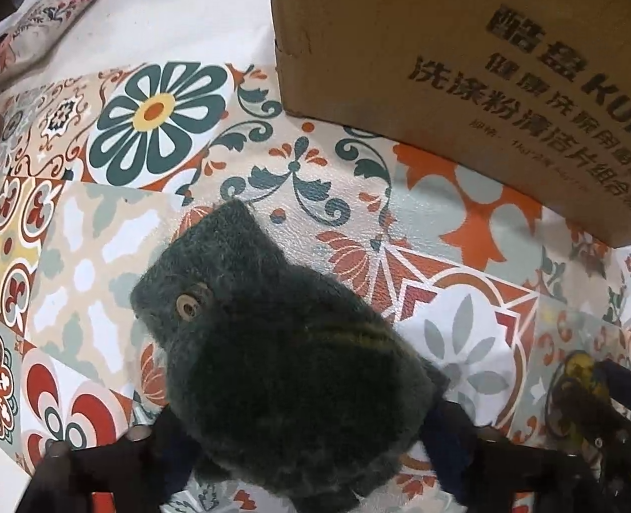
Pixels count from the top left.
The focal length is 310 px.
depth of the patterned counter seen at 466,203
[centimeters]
Estimated at 14.0 centimeters.

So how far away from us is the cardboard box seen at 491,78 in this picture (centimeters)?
Around 8.4 centimeters.

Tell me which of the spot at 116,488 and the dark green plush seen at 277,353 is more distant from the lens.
The dark green plush seen at 277,353.

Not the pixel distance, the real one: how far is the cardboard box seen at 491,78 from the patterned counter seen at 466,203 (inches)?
Roughly 2.7 inches in a straight line.

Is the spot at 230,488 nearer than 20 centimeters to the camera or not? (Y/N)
Y

